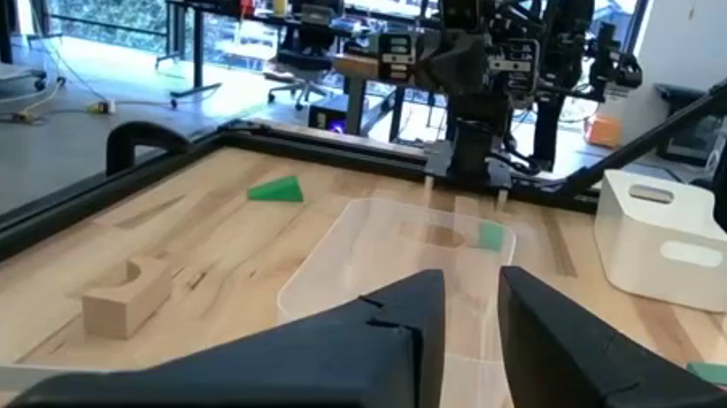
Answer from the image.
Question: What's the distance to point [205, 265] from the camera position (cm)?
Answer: That's 48.1 cm.

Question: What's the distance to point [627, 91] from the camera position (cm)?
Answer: That's 193.1 cm.

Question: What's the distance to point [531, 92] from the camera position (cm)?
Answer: That's 57.2 cm.

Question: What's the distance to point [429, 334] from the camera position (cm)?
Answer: That's 7.7 cm.

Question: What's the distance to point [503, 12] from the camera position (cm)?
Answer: That's 60.6 cm.

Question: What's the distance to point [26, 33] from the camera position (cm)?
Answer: That's 425.8 cm.

